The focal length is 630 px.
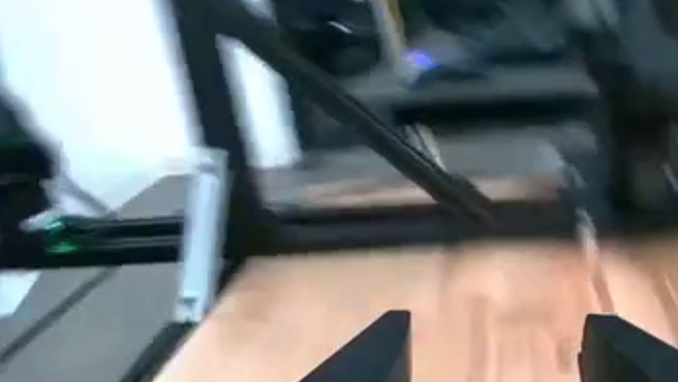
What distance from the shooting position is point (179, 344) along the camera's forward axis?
485 mm

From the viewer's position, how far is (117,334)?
0.520 meters

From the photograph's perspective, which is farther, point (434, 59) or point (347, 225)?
point (434, 59)

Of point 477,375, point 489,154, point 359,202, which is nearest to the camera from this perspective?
point 477,375

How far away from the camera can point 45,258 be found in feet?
2.189

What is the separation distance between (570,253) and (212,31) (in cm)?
34.5

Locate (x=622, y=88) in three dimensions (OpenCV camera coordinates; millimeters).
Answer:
(221, -81, 467)

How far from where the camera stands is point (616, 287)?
43.9 cm

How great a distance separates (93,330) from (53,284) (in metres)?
0.128

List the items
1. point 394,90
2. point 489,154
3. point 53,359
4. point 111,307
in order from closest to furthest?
point 53,359 → point 111,307 → point 489,154 → point 394,90

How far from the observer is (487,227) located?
0.539 metres

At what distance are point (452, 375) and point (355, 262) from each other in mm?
190

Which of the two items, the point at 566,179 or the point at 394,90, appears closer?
the point at 566,179

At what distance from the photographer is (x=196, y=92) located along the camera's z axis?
0.562 metres

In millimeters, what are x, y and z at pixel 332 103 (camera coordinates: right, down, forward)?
(-3, -72, 539)

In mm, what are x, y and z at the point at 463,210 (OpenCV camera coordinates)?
(110, 17, 541)

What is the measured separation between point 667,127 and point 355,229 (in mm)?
285

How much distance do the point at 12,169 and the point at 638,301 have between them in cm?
57.2

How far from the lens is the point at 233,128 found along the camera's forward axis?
56.8cm

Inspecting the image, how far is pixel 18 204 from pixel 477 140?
0.524 meters

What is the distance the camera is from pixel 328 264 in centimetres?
56.5

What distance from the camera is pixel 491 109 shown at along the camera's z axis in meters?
0.838

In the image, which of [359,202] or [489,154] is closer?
[359,202]
